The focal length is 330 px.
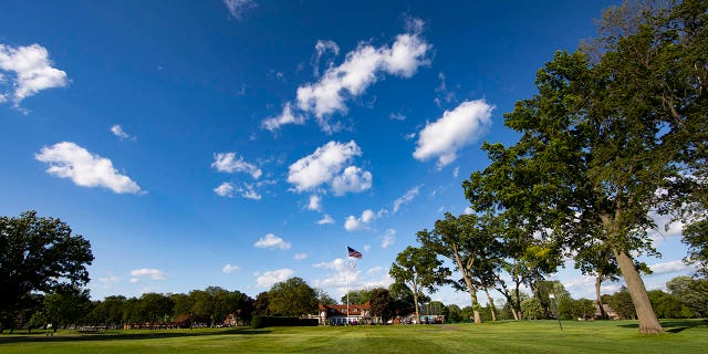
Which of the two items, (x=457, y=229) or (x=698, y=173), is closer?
(x=698, y=173)

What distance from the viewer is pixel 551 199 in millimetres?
22312

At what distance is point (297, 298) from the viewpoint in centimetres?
7019

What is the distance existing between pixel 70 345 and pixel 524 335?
28.8m

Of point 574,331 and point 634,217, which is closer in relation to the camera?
point 634,217

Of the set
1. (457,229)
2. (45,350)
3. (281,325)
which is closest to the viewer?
(45,350)

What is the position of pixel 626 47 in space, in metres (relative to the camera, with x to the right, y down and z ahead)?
(16.65, -7.93, 20.12)

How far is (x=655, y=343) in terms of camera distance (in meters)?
14.3

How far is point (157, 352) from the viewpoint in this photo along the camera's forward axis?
15281 mm

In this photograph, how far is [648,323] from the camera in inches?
731

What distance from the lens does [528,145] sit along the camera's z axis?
2422cm

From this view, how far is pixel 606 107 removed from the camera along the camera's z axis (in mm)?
20234

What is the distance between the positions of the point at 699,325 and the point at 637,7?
23649 mm

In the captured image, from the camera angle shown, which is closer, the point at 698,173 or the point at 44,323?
the point at 698,173

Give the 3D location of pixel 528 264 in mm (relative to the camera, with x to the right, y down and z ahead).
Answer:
(12486, 6302, 23625)

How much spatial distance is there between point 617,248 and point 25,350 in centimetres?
3352

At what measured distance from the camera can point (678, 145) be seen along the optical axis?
58.0 ft

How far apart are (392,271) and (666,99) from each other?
4986cm

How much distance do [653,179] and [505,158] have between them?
9030 mm

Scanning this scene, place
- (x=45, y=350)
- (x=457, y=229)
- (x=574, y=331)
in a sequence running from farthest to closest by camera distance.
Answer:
(x=457, y=229), (x=574, y=331), (x=45, y=350)

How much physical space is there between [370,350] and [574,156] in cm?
1799

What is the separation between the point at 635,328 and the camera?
24172 millimetres

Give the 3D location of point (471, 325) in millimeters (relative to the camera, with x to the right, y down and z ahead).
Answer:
(14518, 18335, 40625)
